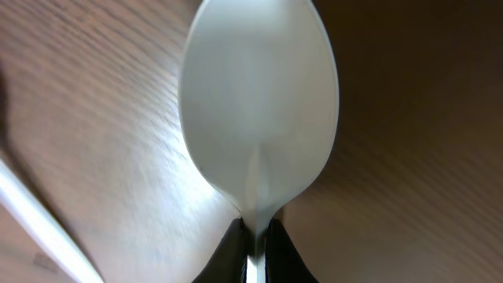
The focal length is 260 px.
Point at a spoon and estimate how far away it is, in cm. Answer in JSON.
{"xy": [259, 85], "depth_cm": 8.3}
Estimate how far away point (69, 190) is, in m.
0.11
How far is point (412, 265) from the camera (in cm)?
13.2
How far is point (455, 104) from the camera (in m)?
0.09
